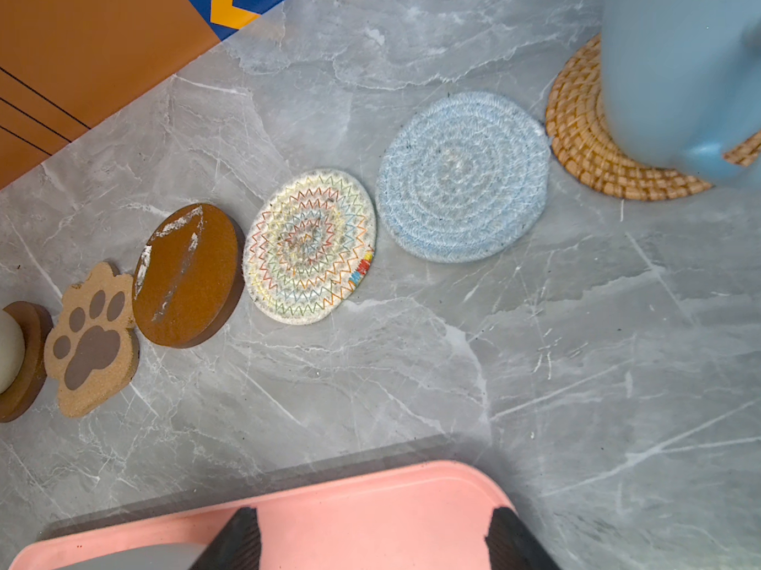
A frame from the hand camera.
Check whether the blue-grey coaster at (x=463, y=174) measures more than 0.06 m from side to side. Yes
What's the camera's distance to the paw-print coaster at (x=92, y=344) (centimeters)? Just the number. 32
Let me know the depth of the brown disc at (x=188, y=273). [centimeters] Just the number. 29
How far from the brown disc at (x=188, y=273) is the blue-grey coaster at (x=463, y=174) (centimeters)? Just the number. 21
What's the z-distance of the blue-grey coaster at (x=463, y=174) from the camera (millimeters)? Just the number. 224
